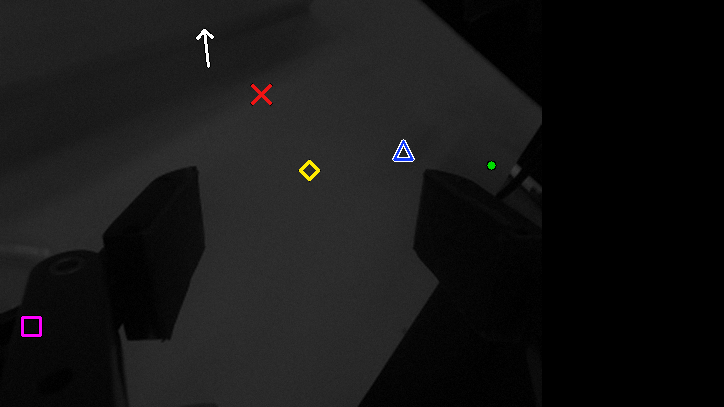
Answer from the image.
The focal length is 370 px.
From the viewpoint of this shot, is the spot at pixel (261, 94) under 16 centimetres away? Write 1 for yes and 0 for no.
0
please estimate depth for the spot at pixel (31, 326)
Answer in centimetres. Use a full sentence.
The z-distance from the camera to the spot at pixel (31, 326) is 5.8 centimetres.
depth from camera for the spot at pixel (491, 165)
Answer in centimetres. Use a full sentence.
Along the camera's viewing axis, the spot at pixel (491, 165) is 36.9 centimetres out.
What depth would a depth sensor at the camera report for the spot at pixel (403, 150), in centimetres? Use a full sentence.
The distance between the lens and the spot at pixel (403, 150) is 33.1 centimetres.
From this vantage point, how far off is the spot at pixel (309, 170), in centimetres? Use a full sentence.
As far as I can tell, the spot at pixel (309, 170) is 28.1 centimetres from the camera.
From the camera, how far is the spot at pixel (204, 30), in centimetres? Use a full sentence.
The z-distance from the camera to the spot at pixel (204, 30) is 30.0 centimetres.
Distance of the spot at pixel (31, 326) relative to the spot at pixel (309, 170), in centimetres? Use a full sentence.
In the real scene, the spot at pixel (309, 170) and the spot at pixel (31, 326) are separated by 23.7 centimetres, point to point.
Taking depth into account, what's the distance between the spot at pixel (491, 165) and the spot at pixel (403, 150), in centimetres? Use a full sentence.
The distance of the spot at pixel (491, 165) from the spot at pixel (403, 150) is about 11.4 centimetres.
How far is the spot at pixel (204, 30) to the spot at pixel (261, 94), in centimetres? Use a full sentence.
A straight line from the spot at pixel (204, 30) to the spot at pixel (261, 94) would be 6.9 centimetres long.
